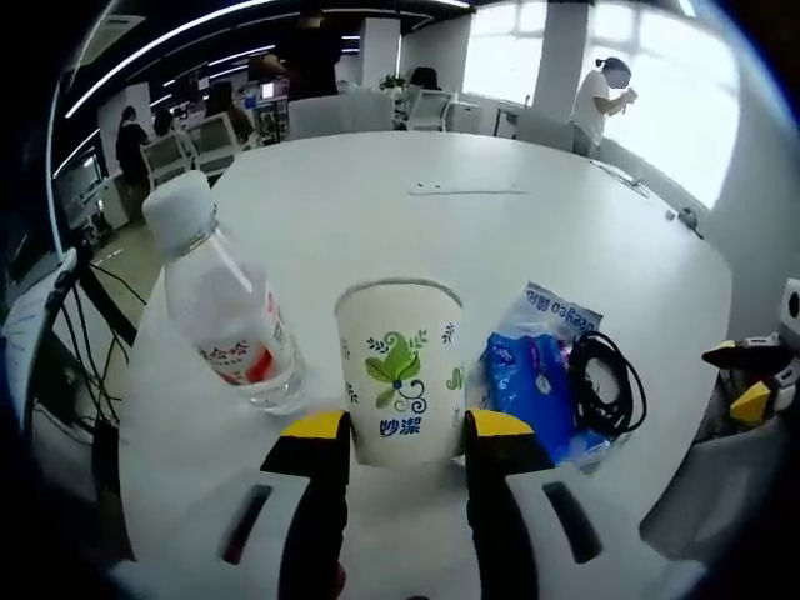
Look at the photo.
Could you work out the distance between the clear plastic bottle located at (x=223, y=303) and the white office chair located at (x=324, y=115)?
about 108 centimeters

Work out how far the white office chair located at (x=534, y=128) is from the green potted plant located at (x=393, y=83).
about 231 centimeters

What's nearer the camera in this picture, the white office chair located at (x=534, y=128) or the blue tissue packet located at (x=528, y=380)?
the blue tissue packet

